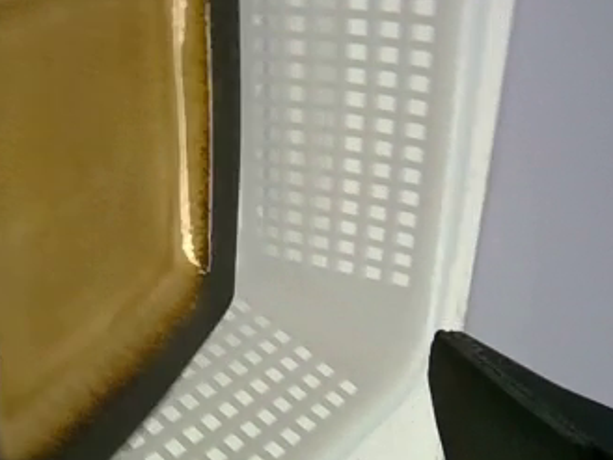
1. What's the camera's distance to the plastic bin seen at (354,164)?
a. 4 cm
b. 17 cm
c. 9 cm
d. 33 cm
d.
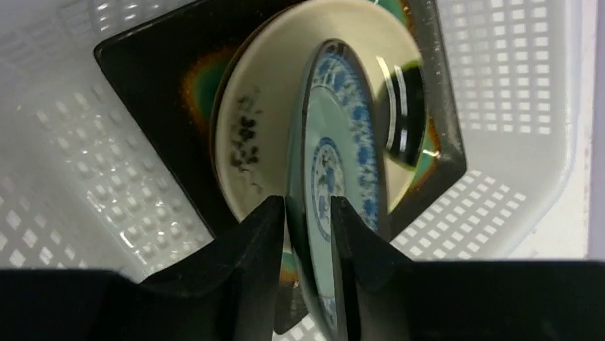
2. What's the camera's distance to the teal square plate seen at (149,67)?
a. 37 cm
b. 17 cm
b.
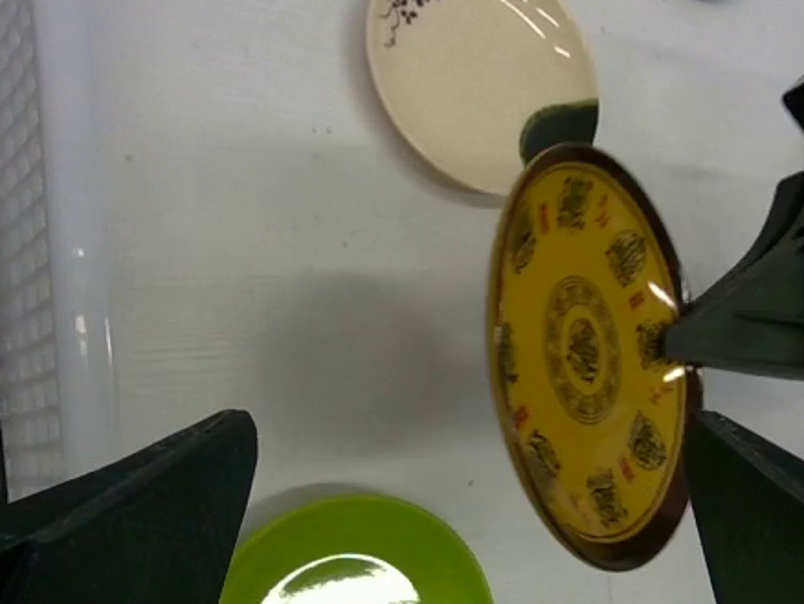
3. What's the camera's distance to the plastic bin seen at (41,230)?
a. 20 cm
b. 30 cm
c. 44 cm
a.
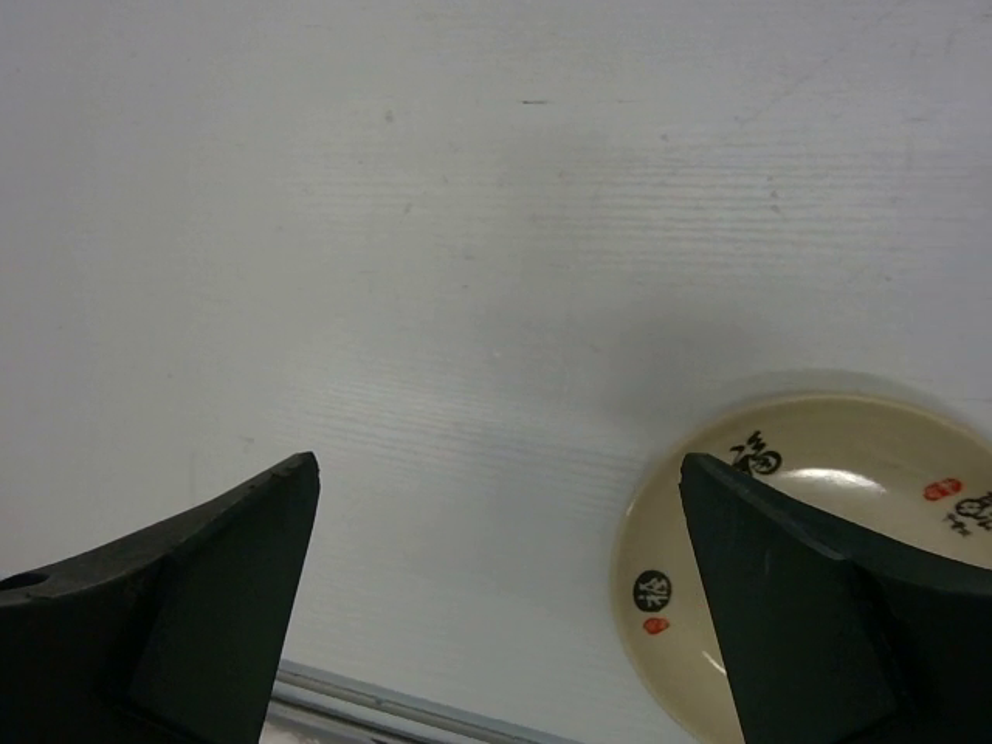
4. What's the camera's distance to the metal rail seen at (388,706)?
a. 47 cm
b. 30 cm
b.
